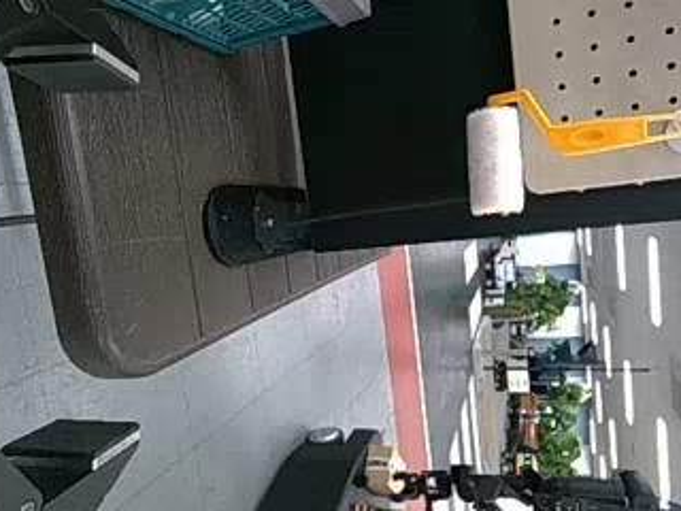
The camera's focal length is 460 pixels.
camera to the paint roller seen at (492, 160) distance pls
31.7 cm
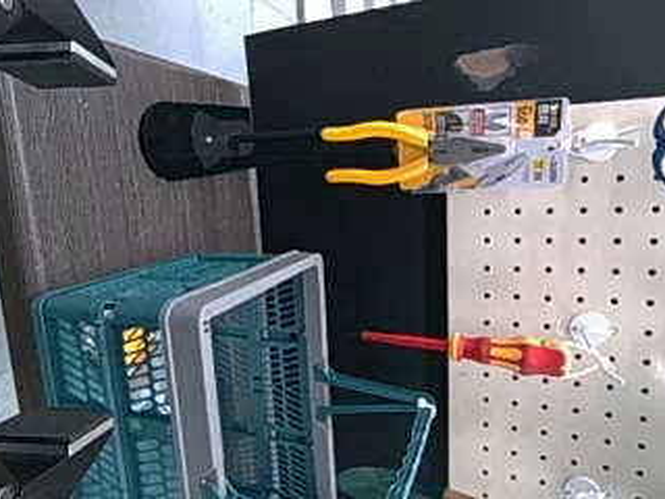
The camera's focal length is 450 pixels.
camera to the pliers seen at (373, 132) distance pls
39.5 cm
